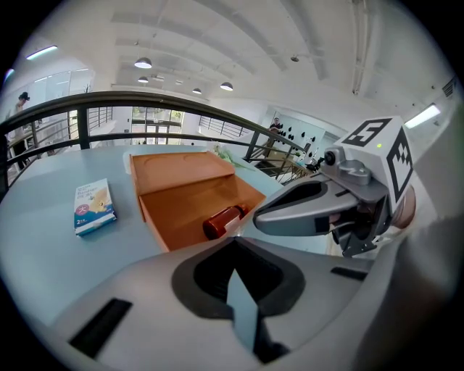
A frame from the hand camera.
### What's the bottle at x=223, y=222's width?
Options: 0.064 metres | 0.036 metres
0.036 metres

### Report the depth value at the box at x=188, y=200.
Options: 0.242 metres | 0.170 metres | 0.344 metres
0.242 metres

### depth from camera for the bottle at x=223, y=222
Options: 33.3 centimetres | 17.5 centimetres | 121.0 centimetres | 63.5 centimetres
17.5 centimetres

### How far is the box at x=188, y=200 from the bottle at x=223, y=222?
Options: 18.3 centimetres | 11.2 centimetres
11.2 centimetres

